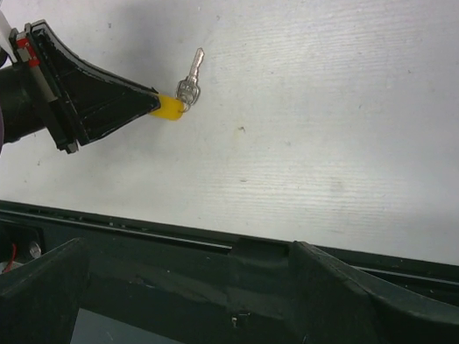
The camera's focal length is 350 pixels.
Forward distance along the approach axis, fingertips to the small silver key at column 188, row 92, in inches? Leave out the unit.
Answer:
8.7
